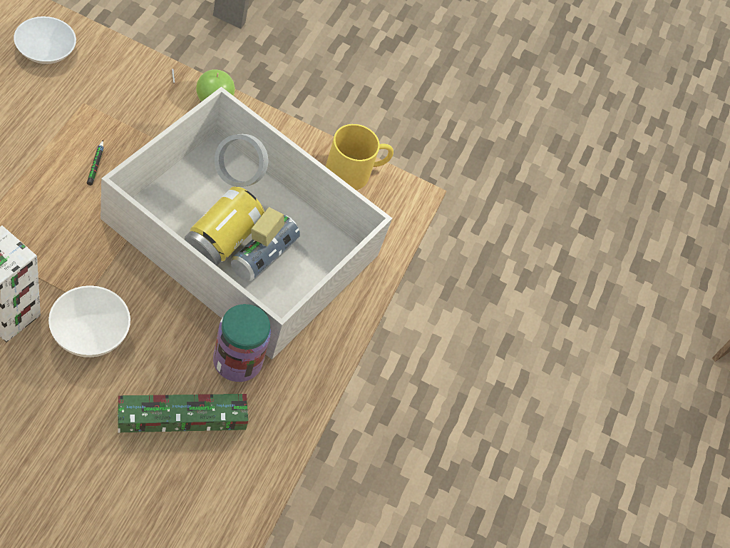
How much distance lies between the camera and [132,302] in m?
1.959

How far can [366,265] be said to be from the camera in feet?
6.845

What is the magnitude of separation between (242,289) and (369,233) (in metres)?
0.301

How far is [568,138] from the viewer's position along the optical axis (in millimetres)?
3578

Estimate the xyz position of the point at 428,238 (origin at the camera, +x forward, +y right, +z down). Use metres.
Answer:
(3.262, 0.178, -0.100)

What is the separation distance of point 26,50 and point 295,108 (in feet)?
4.278

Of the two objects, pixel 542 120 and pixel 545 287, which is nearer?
pixel 545 287

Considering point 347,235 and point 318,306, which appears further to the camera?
point 347,235

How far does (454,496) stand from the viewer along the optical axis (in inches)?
112.55

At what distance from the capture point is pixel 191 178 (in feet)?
6.942

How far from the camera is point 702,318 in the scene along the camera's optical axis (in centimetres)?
331.1

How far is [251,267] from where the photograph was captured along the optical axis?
6.507ft

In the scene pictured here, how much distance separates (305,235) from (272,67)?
1501 mm

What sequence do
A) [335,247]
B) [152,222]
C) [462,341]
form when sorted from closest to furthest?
[152,222]
[335,247]
[462,341]

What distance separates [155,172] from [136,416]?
19.06 inches

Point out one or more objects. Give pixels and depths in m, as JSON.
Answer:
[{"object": "mug", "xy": [356, 148], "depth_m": 2.202}, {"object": "bowl", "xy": [45, 39], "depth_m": 2.219}]

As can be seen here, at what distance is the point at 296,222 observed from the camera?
2111mm

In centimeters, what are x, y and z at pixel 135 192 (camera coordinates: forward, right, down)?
(205.9, -41.0, -14.6)
